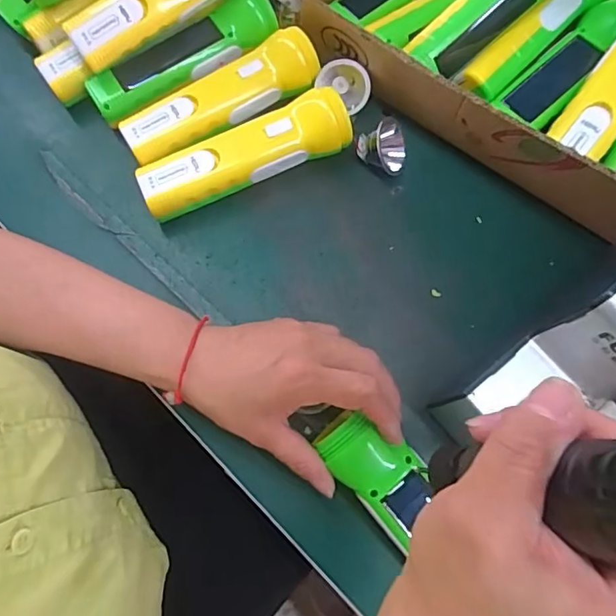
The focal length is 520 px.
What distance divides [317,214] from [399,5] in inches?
7.36

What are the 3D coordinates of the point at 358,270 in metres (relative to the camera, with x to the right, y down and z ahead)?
(0.036, -0.032, 0.393)

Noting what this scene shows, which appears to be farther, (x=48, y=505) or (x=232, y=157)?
(x=232, y=157)

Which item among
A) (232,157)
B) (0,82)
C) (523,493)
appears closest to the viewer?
(523,493)

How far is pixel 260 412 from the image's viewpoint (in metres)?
0.300

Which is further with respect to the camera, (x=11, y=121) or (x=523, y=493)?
(x=11, y=121)

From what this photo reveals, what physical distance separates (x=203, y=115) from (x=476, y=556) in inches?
13.21

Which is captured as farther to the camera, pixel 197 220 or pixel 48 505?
pixel 197 220

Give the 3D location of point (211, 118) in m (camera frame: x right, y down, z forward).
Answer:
(-0.077, -0.151, 0.387)

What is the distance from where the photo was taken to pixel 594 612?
16.9cm

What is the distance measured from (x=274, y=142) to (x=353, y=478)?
0.765 ft

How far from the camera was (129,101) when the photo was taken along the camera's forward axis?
1.273ft

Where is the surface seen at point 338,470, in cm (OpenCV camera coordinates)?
(1.6, 9.2, 32.1)

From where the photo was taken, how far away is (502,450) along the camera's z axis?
17.8 cm

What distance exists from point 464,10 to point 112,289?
326 millimetres

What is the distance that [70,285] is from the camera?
0.297m

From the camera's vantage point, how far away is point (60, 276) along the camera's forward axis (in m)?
0.300

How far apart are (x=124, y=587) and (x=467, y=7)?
0.436 m

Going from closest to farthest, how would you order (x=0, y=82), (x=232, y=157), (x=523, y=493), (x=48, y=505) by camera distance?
(x=523, y=493), (x=48, y=505), (x=232, y=157), (x=0, y=82)

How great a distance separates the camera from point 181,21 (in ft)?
1.242

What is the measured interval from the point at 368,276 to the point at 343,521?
6.49 inches

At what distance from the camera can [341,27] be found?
14.76 inches

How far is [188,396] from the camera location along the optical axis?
30.5 centimetres
